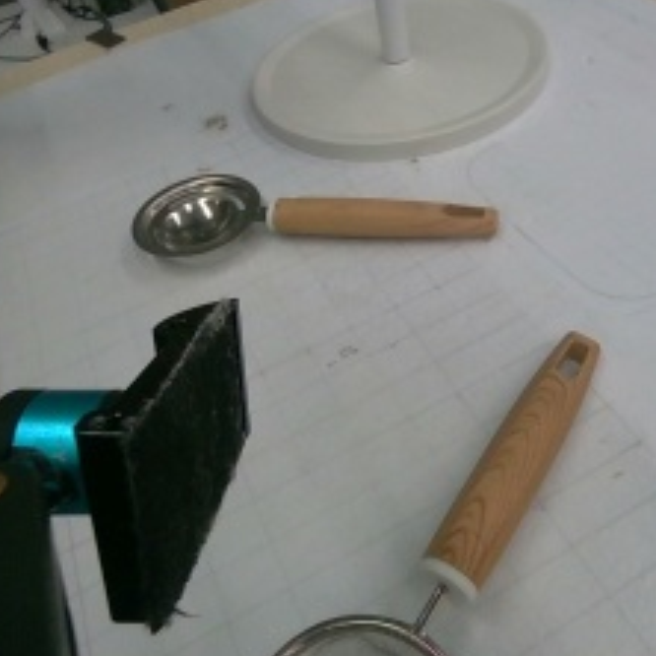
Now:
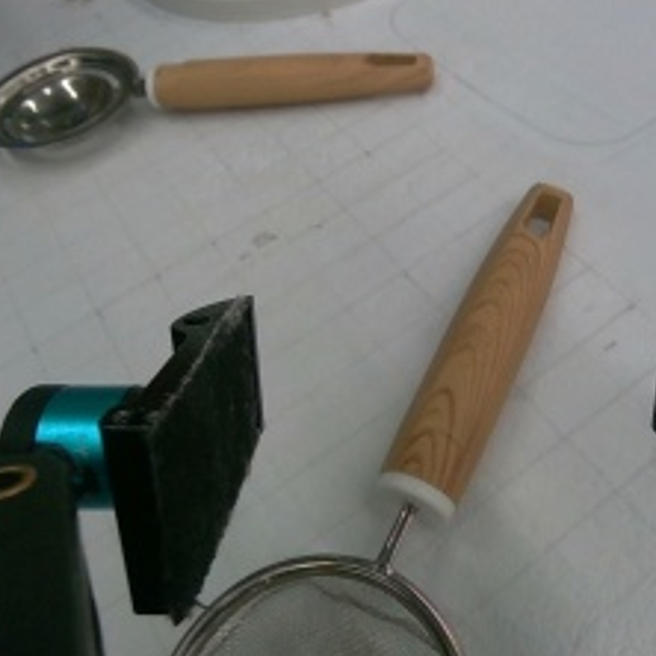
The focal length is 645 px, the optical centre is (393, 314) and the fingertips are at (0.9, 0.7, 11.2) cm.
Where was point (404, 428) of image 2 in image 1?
[444, 524]
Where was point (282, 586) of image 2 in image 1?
[339, 636]
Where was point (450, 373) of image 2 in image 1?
[484, 485]
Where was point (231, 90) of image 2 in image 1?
[334, 224]
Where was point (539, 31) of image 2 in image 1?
[589, 192]
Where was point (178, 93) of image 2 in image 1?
[291, 221]
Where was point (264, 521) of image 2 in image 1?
[329, 585]
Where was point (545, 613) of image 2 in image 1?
out of view
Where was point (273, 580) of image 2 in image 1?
[335, 630]
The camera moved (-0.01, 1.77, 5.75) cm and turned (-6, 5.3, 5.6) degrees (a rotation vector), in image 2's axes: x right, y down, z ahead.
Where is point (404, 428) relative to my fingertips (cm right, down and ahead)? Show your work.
In image 1: (444, 524)
Lens distortion: small, but there's too little parallax to triangulate reliably
Estimated depth ~ 16.6 cm
Right of the camera = (x - centre x) * depth / focal length = (404 - 393) * 16.6 / 645 = 0.3 cm
Down from the camera = (y - centre y) * depth / focal length = (428 - 314) * 16.6 / 645 = 2.9 cm
Offset = (right, down, depth) - fingertips = (0.3, 2.9, 16.6) - (0.9, 0.7, 11.2) = (-0.6, 2.2, 5.4) cm
Between the fingers? no
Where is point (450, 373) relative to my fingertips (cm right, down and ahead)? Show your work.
In image 1: (484, 485)
Lens distortion: small
Corrected for the turn = (484, 485) rotated by (6, -5.3, -5.6) degrees = (435, 407)
Shift in y = 407 - 373 = 34 px
Pixels from centre = 407 - 314 = 93 px
Depth = (focal length * move down - pixels from centre * move ahead) / shift = (645 * 1.77 - 93 * 5.75) / 34 = (1141.65 - 534.75) / 34 = 606.9 / 34 = 17.8 cm
Right of the camera = (x - centre x) * depth / focal length = (450 - 393) * 17.8 / 645 = 1.6 cm
Down from the camera = (y - centre y) * depth / focal length = (373 - 314) * 17.8 / 645 = 1.6 cm
Offset = (right, down, depth) - fingertips = (1.6, 1.6, 17.8) - (0.9, 0.7, 11.2) = (0.7, 0.9, 6.6) cm
Between the fingers? no
